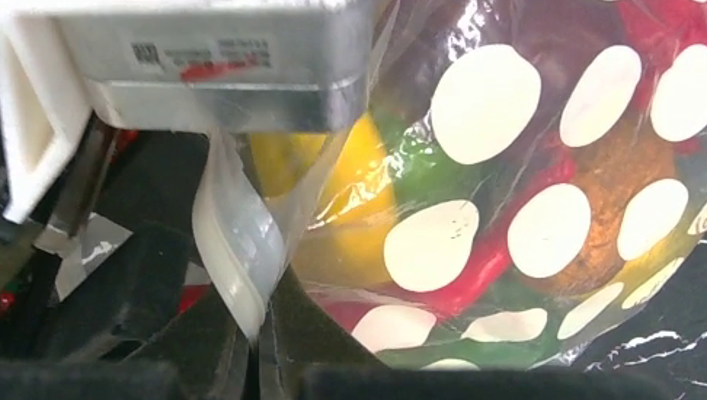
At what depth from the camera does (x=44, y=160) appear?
0.312ft

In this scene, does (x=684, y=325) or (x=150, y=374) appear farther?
(x=684, y=325)

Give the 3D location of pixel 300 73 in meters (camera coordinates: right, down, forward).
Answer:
(-0.007, -0.017, 0.082)

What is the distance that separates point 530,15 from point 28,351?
13.6 centimetres

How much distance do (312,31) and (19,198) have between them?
0.060 m

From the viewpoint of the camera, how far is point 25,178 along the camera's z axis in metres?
0.096

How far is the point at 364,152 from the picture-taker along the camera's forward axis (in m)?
0.141

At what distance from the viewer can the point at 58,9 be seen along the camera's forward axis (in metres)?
0.072

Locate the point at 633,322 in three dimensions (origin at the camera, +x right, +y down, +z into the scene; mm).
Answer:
(141, 62, 346)

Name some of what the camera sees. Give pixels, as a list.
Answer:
- zip-top bag (578, 106)

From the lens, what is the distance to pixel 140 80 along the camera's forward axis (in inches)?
3.31

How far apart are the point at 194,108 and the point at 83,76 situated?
16mm

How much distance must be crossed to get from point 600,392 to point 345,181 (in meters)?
0.108

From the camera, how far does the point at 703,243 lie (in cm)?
33.7

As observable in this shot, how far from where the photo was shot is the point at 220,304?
0.100m

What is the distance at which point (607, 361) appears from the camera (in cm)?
35.1
